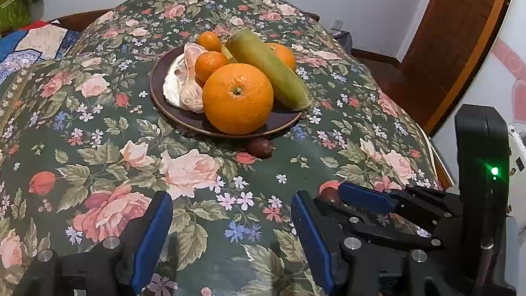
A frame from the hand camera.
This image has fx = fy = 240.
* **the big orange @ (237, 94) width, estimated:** 2.5 inches
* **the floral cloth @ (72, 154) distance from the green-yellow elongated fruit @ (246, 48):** 8.1 inches
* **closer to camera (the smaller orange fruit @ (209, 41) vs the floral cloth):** The floral cloth
